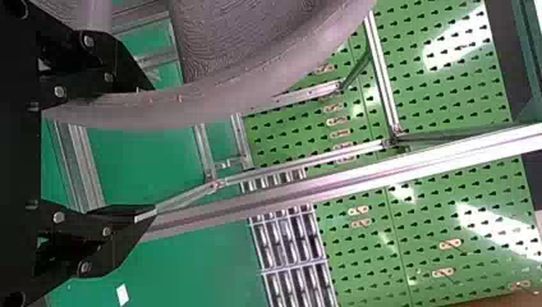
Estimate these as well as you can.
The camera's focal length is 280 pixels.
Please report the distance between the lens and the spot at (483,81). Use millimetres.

I'd estimate 1001 mm.

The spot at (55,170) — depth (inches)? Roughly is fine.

The spot at (55,170) sits about 10 in away.

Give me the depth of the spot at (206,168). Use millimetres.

I'd say 626 mm.

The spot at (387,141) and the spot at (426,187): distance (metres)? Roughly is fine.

roughly 0.57 m

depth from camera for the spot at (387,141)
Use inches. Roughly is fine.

It's 23 in away.

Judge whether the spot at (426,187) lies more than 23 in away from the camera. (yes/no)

Yes

